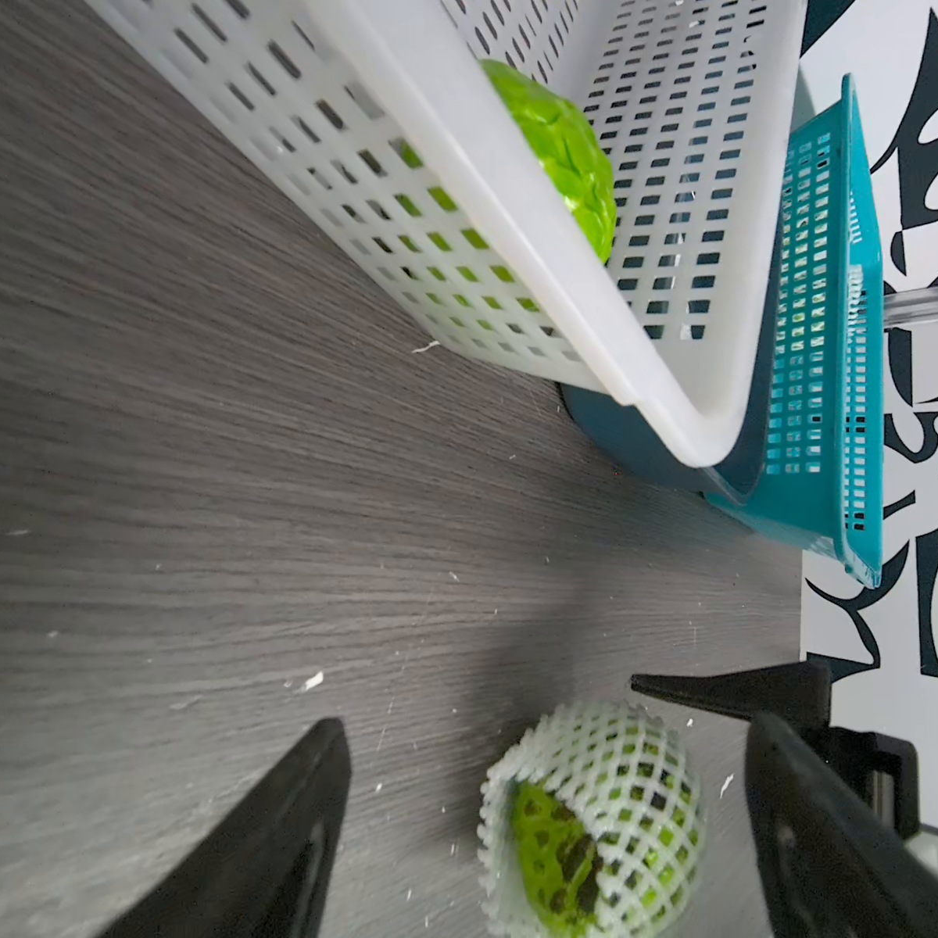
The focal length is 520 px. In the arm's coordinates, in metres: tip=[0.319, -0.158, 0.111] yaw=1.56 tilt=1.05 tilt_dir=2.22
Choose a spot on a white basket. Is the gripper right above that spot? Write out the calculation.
White basket: at (687, 125)
Spot straight below the gripper: (274, 659)
Offset right in the image ≈ 0.130 m
Offset up in the image ≈ 0.193 m
Image right, in the arm's axes = (cos(yaw), sin(yaw)) = (cos(1.56), sin(1.56)) = (0.011, 1.000)
Image up, in the arm's axes = (-sin(yaw), cos(yaw)) = (-1.000, 0.011)
Move = offset right * image right + offset up * image up = 0.130 * (0.011, 1.000) + 0.193 * (-1.000, 0.011) = (-0.192, 0.132) m
Target = tip + move = (0.319, -0.158) + (-0.192, 0.132) = (0.127, -0.026) m
Length of the move = sqrt((-0.192)^2 + 0.132^2) = 0.233 m
Lined up (within 0.02 m)? 0.233 >= 0.02, so no
